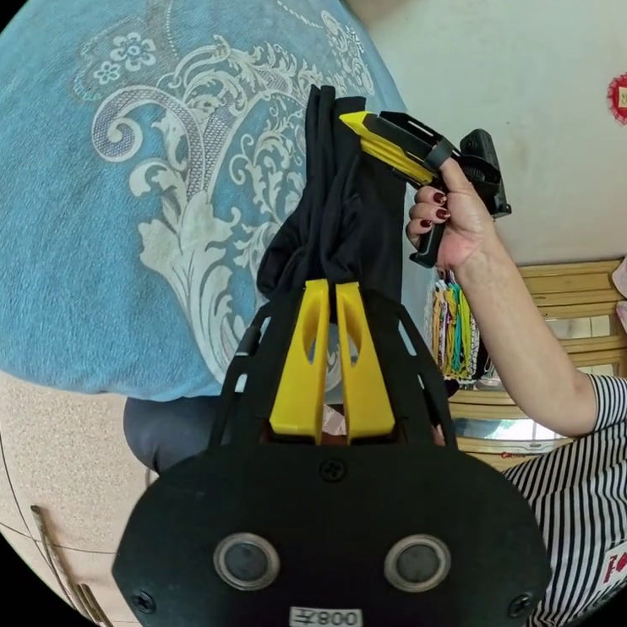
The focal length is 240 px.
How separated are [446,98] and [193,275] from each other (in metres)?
1.470

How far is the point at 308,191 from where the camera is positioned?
0.959 ft

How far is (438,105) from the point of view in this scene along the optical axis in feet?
2.760

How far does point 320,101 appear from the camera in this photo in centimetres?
29.9

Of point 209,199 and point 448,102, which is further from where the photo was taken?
point 448,102

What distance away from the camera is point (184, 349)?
17.4cm

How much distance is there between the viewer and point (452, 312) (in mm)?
1160

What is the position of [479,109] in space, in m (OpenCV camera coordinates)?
(0.892, -1.090, 0.766)

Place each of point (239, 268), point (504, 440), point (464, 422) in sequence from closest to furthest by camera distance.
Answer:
point (239, 268)
point (504, 440)
point (464, 422)

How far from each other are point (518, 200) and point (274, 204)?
2069mm

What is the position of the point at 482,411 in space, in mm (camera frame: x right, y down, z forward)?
(1810, 1123, 2060)

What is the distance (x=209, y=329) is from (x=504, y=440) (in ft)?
9.636

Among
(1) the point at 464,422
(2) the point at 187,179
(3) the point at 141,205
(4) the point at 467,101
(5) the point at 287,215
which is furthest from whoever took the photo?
(1) the point at 464,422

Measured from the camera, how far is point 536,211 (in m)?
1.296

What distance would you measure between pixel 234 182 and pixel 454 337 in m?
1.257

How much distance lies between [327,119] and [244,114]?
0.501 ft

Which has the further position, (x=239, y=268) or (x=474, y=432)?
(x=474, y=432)

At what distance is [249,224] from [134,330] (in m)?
0.156

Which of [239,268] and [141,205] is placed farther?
[239,268]

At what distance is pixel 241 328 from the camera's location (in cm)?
22.1

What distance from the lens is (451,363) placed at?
1.089 meters

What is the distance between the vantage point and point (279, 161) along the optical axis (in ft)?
0.880

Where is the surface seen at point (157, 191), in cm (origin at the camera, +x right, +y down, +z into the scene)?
(-12.9, -9.4, 15.2)
